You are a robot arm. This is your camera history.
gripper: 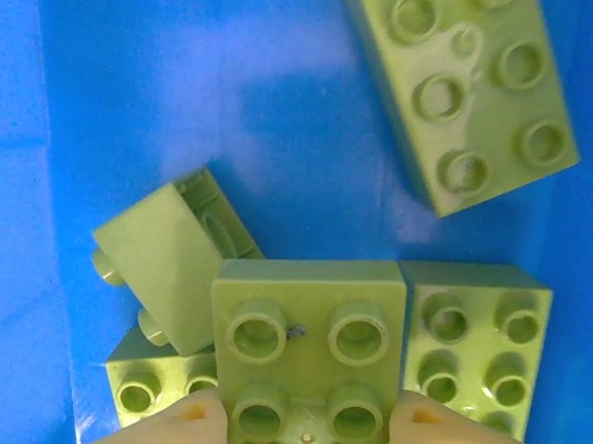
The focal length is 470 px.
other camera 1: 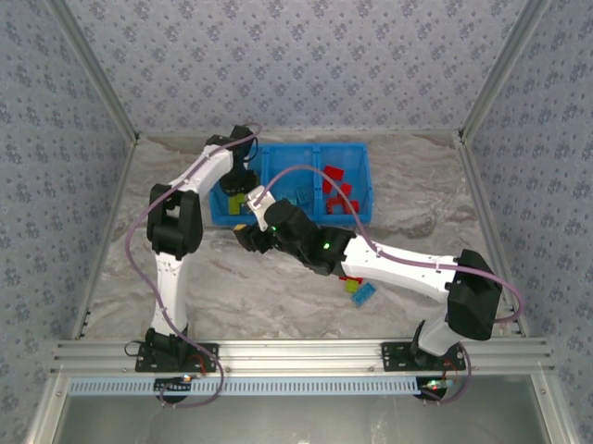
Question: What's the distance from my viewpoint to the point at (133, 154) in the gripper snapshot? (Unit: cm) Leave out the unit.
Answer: 11.8

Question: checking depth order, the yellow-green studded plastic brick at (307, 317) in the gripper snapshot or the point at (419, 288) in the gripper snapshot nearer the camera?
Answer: yellow-green studded plastic brick at (307, 317) in the gripper snapshot

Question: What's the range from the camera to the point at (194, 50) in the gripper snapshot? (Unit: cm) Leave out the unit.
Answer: 11.2

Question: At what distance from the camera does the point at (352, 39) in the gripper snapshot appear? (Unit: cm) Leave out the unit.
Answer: 11.1

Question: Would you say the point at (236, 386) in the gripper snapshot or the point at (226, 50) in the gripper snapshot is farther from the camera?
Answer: point at (226, 50) in the gripper snapshot

